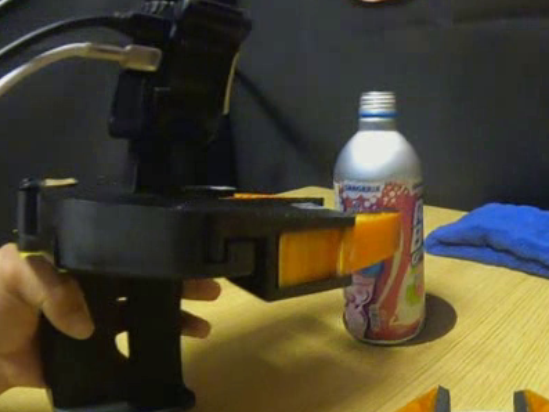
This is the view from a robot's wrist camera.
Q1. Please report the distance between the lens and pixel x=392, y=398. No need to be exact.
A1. 10 in

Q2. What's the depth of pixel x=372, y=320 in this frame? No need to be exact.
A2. 12 in

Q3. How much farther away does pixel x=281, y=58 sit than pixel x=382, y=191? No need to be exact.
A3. 25 in

